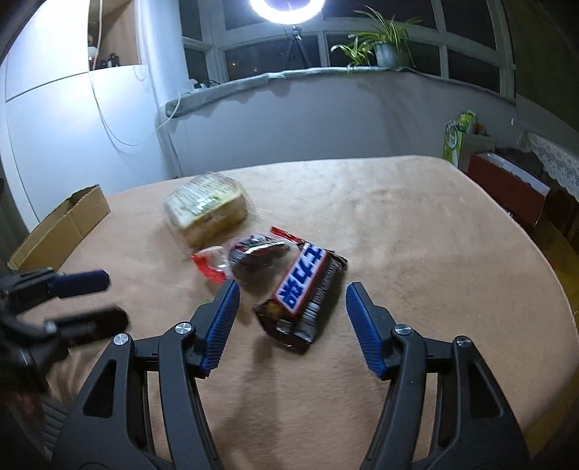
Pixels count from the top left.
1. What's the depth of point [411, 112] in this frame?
0.630 m
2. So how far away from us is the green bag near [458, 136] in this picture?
0.573 m
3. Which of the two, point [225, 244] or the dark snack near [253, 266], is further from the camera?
point [225, 244]
